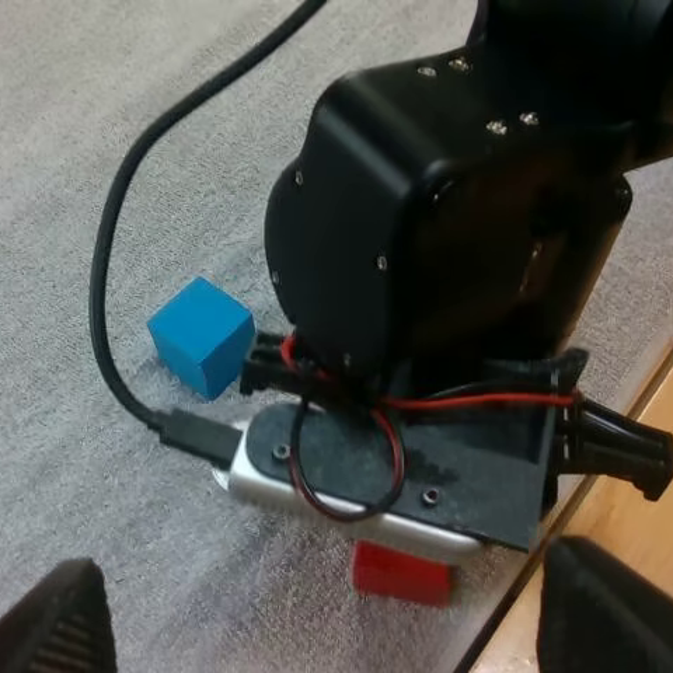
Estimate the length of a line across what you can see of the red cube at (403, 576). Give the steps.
Actual size ~ 4.2 cm
Opposite edges: (351, 565), (452, 587)
Size in pixels = sqrt((452 - 351)**2 + (587 - 565)**2) = 103 px
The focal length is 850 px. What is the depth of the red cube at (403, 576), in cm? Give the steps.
Depth = focal length * actual size / size in pixels = 850 * 4.2 / 103 = 34.7 cm
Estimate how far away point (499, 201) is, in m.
0.20
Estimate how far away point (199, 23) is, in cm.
61.5
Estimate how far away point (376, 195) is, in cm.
18.8
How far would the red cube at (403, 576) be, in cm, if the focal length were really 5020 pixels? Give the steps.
Depth = focal length * actual size / size in pixels = 5020 * 4.2 / 103 = 204.7 cm
